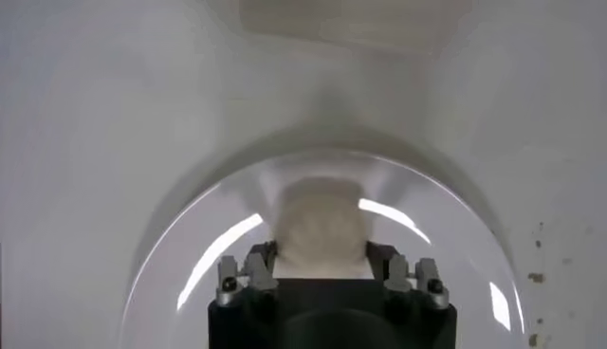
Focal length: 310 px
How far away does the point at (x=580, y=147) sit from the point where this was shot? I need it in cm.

Approximately 26.9 cm.

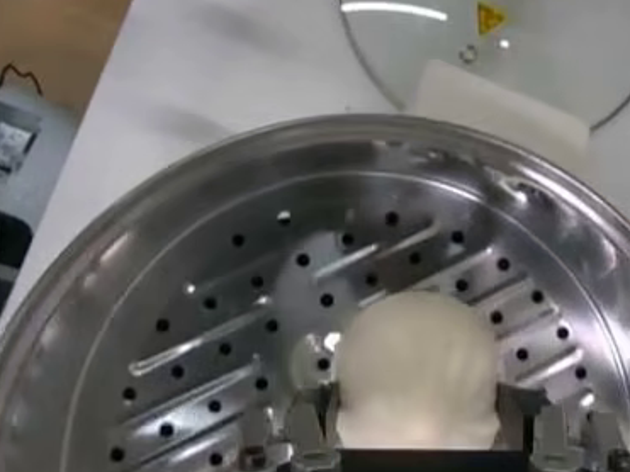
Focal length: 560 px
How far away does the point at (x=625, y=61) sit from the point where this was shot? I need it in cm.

Approximately 44.2 cm.

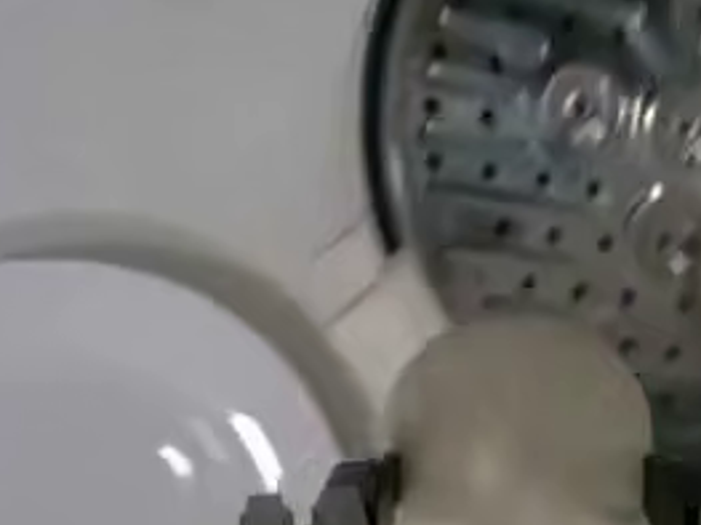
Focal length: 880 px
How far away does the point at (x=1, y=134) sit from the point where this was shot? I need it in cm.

Approximately 48.3 cm.

